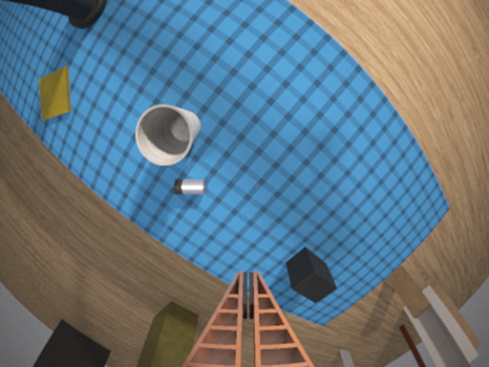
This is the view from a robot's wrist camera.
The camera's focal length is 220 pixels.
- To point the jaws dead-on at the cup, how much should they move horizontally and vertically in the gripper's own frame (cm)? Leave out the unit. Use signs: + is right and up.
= -12.7, +3.7
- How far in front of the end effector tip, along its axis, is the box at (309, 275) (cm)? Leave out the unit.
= 17.8
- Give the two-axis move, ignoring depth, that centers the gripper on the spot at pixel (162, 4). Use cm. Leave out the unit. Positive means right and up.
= -14.4, +26.9
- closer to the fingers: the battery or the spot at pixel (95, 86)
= battery
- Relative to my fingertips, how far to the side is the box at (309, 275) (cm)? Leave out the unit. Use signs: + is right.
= +11.2
